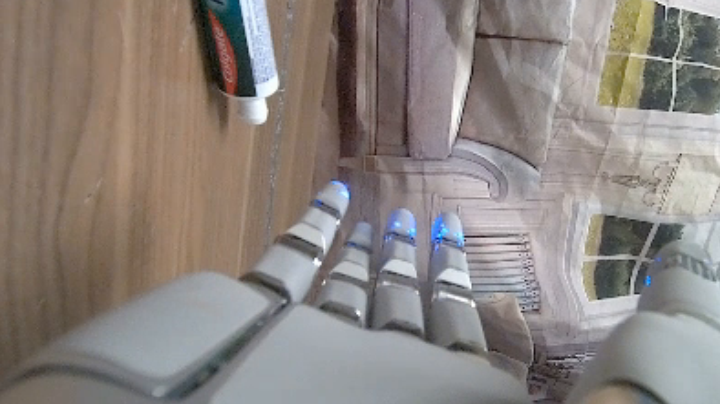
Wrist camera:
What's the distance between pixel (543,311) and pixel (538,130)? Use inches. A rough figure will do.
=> ~12 in
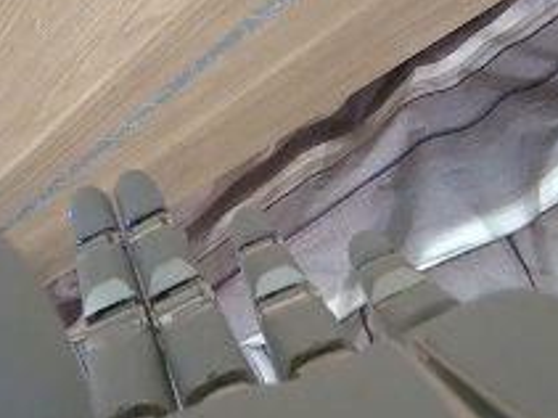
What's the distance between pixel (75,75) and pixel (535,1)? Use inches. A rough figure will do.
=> ~18 in
